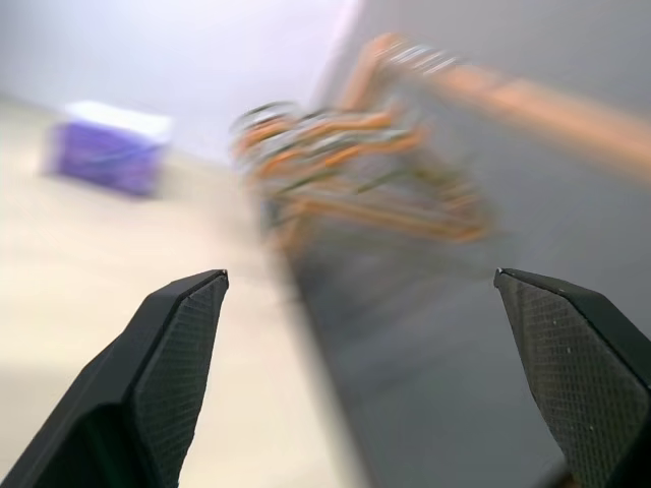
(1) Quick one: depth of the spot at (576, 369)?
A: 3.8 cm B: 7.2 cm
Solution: B
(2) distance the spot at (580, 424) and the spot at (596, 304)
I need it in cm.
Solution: 2.2 cm
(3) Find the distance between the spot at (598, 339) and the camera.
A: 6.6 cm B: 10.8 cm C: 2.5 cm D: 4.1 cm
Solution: A
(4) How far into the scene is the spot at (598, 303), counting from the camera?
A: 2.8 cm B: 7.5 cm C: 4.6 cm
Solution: B
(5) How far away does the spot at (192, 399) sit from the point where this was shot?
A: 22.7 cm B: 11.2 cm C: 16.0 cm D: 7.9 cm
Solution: D
